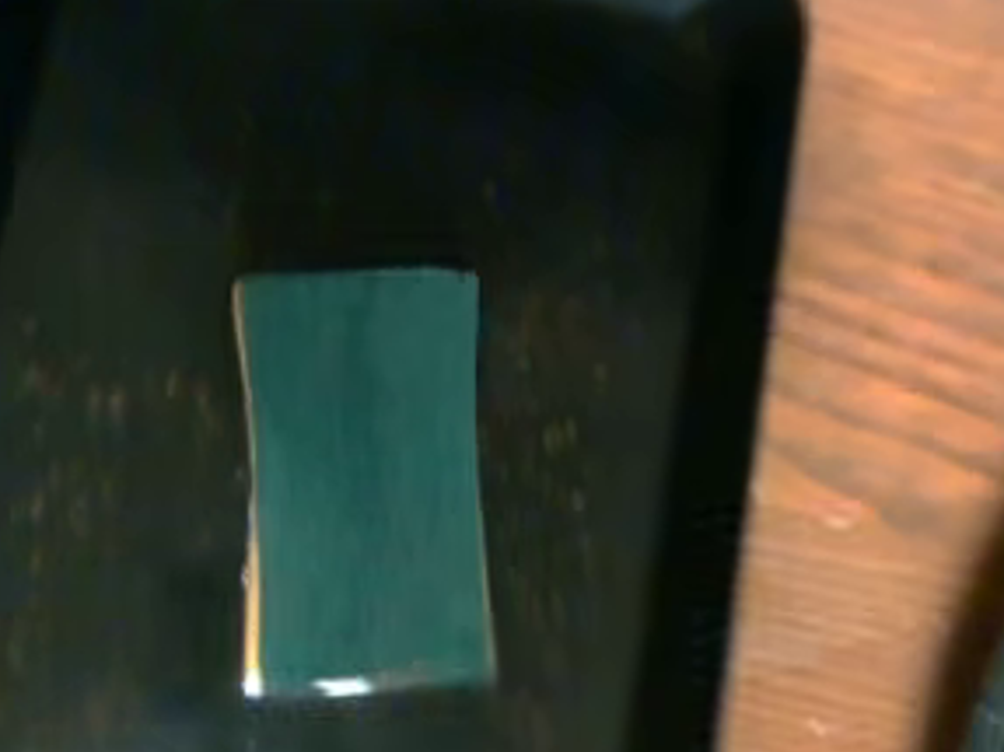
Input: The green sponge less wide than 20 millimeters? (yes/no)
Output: no
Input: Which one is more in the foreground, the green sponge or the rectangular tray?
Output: the green sponge
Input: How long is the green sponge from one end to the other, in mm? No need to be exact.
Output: 91 millimeters
